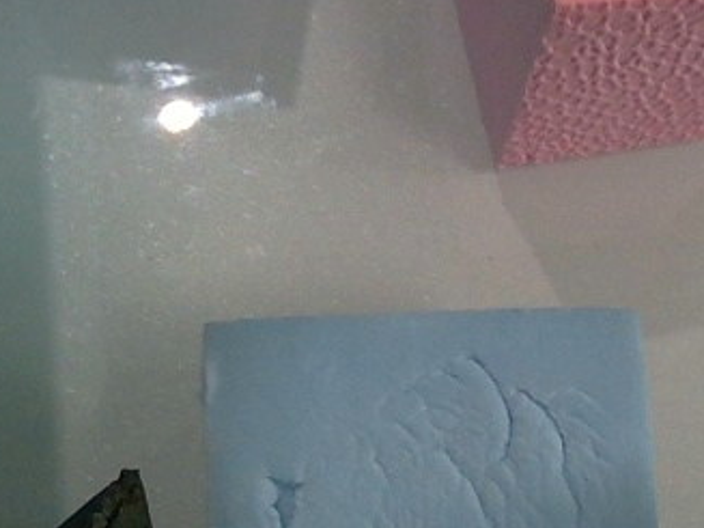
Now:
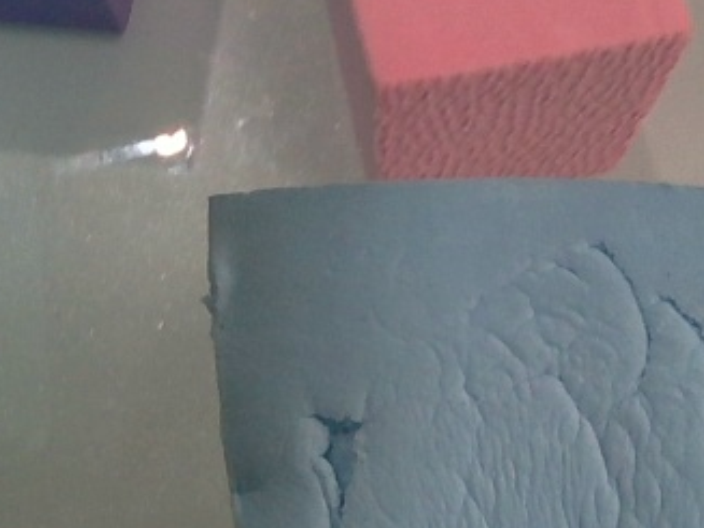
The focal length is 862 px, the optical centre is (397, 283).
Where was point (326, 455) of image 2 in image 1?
moved
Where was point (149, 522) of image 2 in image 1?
hidden
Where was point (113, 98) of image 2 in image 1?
[206, 29]
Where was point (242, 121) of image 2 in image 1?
[345, 63]
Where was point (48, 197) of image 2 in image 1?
[136, 132]
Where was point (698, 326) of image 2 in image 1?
moved
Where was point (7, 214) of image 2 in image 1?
[91, 149]
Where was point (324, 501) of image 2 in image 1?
moved
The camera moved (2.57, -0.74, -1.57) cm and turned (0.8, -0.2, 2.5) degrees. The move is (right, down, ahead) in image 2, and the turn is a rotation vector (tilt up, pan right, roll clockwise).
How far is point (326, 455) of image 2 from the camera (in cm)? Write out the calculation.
Match in image 1: it moved, so can't triangulate
Depth: about 6.9 cm
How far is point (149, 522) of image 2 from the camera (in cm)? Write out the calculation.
Match in image 1: hidden, so can't triangulate
Depth: about 18.6 cm
